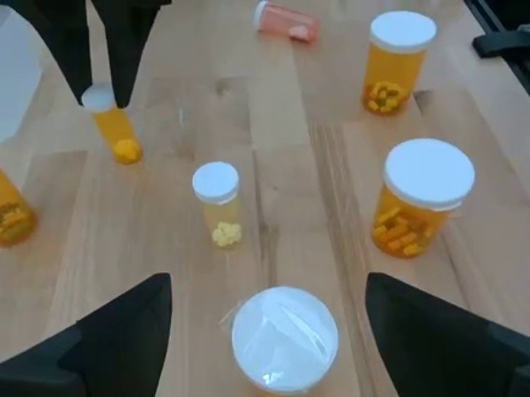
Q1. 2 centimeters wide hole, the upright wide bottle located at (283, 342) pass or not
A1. No

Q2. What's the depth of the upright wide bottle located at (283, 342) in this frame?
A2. 16.4 centimeters

